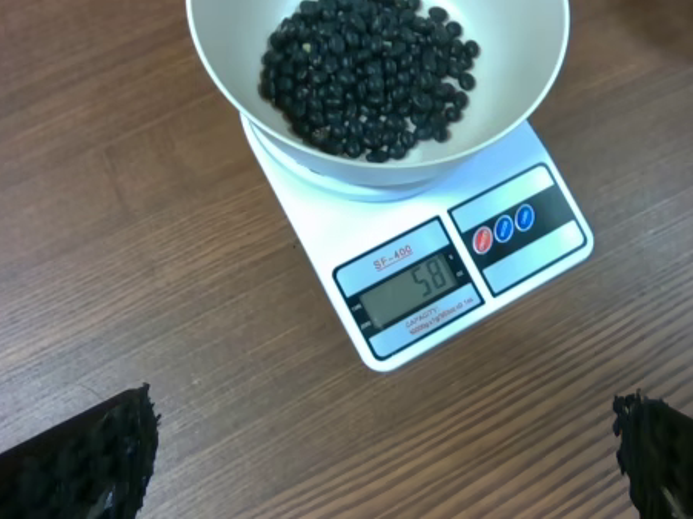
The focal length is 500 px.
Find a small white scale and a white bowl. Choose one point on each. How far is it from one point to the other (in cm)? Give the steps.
Small white scale: at (431, 251), depth ~ 27.6 cm
White bowl: at (506, 2), depth ~ 26.3 cm
Offset across the image ~ 13.8 cm
Depth offset = 27.6 - 26.3 = 1.3 cm
Distance = sqrt(offset across the image**2 + depth offset**2) = sqrt(13.8**2 + 1.3**2) = 13.9 cm
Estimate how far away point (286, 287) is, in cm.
28.4
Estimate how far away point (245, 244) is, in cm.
28.7
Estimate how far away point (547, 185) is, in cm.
29.2
